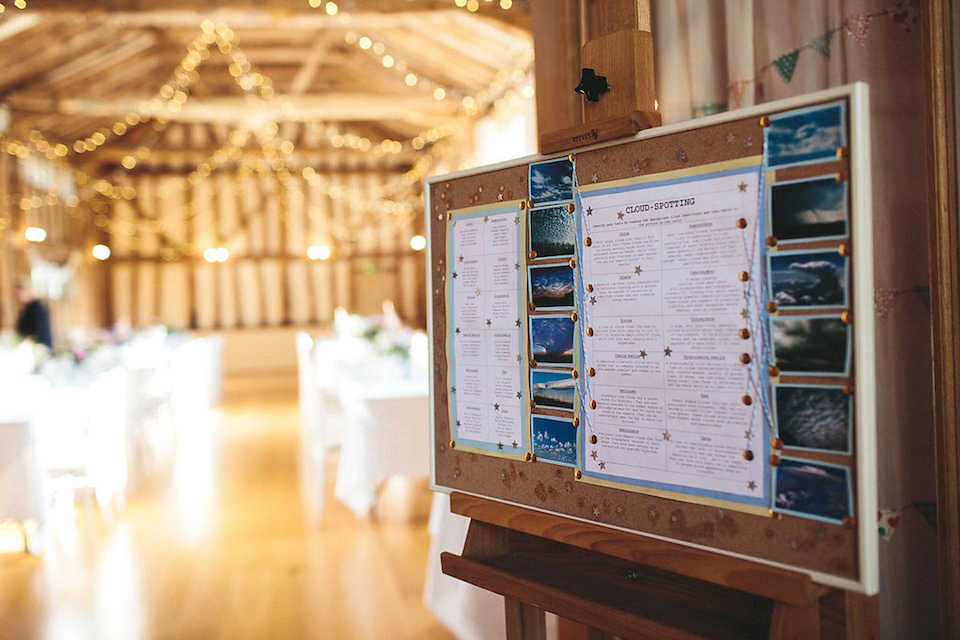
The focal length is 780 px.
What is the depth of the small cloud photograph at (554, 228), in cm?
166.3
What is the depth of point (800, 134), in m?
1.27
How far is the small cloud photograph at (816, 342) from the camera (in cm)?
127.8
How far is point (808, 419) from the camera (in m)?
1.28
